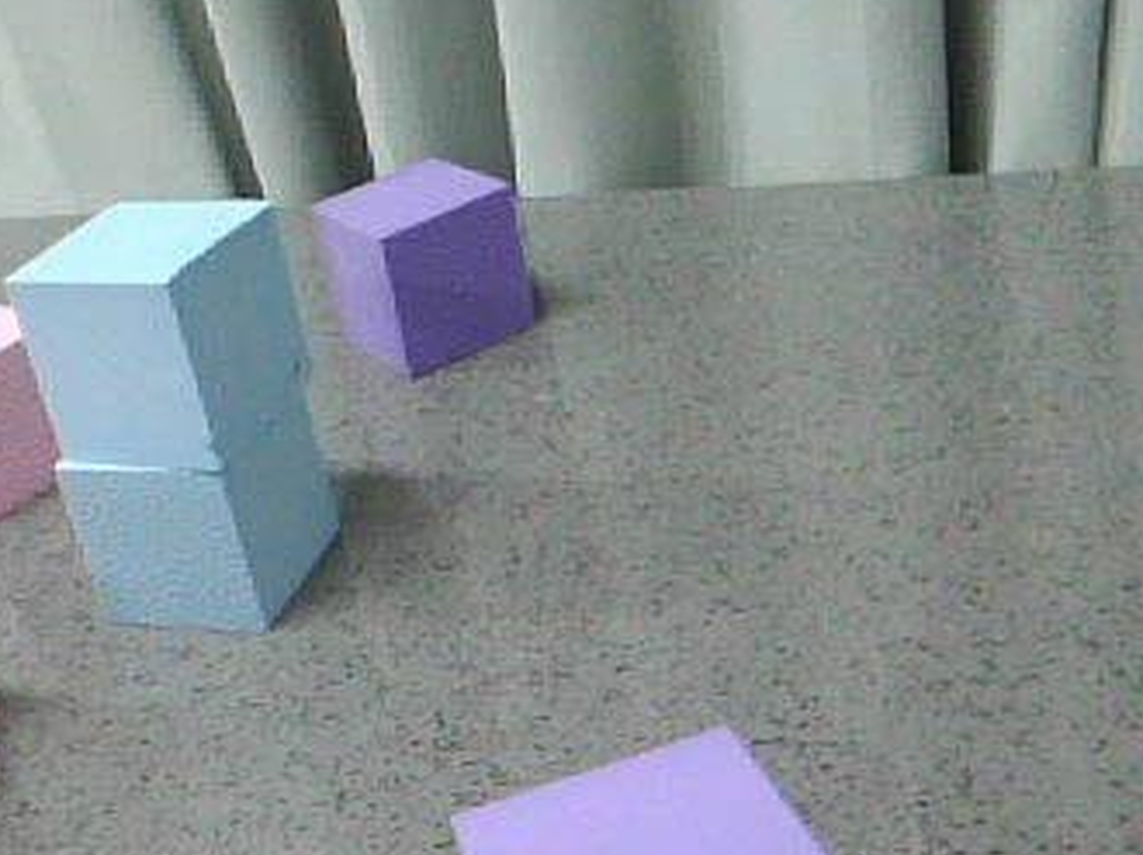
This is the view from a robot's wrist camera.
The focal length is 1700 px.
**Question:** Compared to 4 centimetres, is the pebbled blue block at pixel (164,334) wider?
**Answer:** Yes

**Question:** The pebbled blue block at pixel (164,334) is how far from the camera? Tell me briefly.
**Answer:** The depth is 48.0 centimetres.

